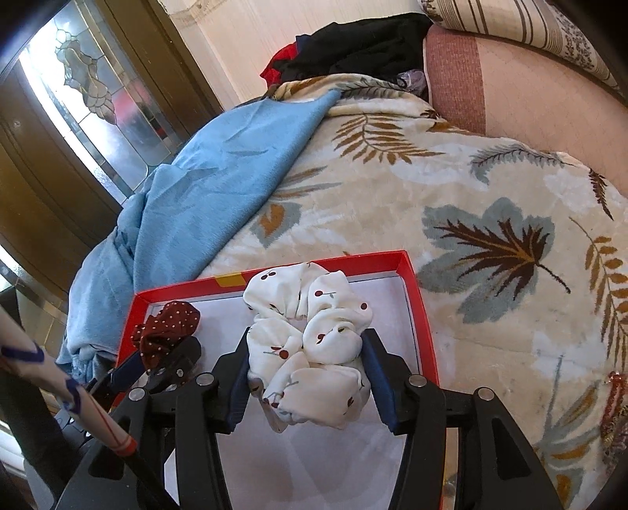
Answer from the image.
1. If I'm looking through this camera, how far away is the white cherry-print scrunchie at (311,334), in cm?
10.2 centimeters
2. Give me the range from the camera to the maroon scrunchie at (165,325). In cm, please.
14.8 centimeters
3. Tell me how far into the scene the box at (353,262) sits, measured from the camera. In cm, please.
16.8 centimeters
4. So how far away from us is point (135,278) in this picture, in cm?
23.7 centimeters
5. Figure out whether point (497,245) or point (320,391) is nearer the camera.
Point (320,391)
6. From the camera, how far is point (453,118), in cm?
30.6 centimeters
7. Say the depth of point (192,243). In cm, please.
25.9 centimeters
